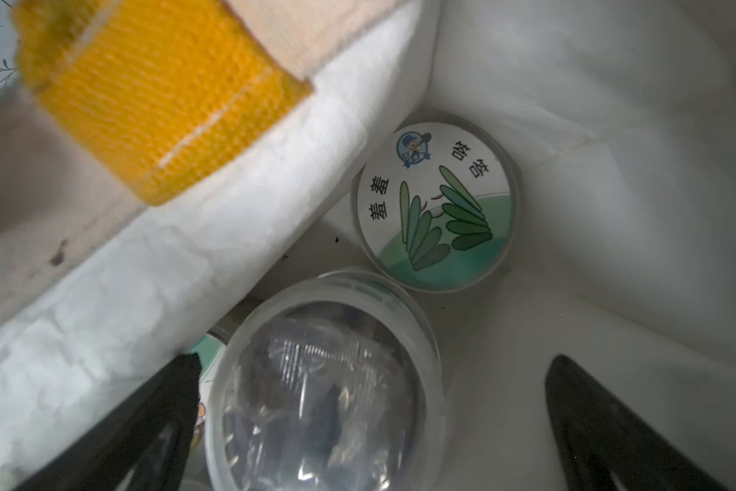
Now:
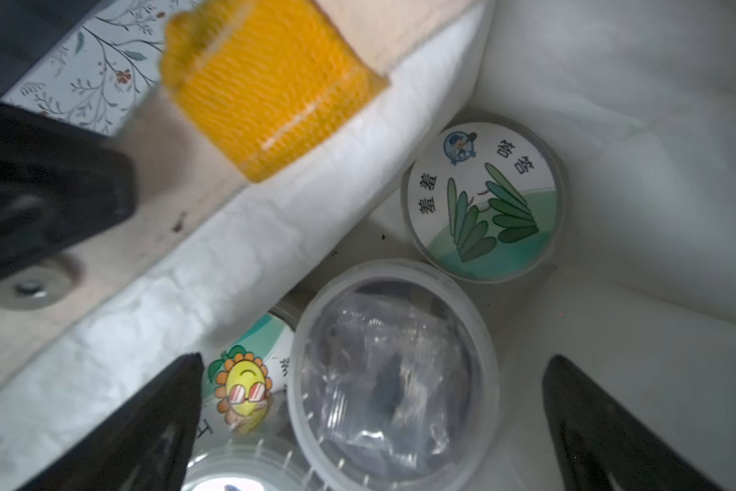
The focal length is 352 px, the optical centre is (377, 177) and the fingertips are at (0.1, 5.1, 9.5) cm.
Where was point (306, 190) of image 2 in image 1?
[217, 214]
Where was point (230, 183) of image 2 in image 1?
[123, 206]
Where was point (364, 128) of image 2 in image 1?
[284, 142]
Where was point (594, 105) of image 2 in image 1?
[547, 113]
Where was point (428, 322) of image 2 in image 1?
[370, 349]
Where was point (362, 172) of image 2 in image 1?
[285, 194]
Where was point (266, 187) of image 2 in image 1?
[168, 211]
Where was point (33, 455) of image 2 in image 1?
out of view
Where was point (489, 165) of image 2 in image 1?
[443, 168]
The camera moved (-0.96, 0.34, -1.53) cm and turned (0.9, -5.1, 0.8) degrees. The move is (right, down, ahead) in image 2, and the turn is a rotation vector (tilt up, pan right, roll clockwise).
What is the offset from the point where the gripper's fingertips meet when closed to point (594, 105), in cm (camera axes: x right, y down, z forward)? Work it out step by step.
Match in image 1: (547, 113)
Lens distortion: small
Corrected for the turn = (547, 113) rotated by (-0.9, 5.1, -0.8) degrees = (586, 113)
Disparity in x = 586 - 594 = -8 px, too small to triangulate
Estimated depth ≈ 13.1 cm
Right of the camera ≈ 8.1 cm
Down from the camera ≈ -2.5 cm
From the fingertips = (right, down, depth) - fingertips = (8.1, -2.5, 13.1) - (0.1, 5.1, 9.5) = (8.0, -7.6, 3.6) cm
Between the fingers? no
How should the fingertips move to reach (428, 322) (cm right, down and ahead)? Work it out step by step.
Match in image 1: (370, 349)
Lens distortion: small
Corrected for the turn = (370, 349) rotated by (-0.9, 5.1, -0.8) degrees = (404, 356)
Disparity in y = 356 - 322 = 34 px
Pixels from centre = 356 - 177 = 179 px
Depth = (focal length · move down - pixels from centre · move ahead) / disparity = (352 · 0.34 - 179 · (-1.53)) / 34 = (119.68 - (-273.87)) / 34 = 393.55 / 34 = 11.6 cm
Right of the camera ≈ 1.7 cm
Down from the camera ≈ 4.5 cm
From the fingertips = (right, down, depth) - fingertips = (1.7, 4.5, 11.6) - (0.1, 5.1, 9.5) = (1.6, -0.6, 2.1) cm
Between the fingers? no
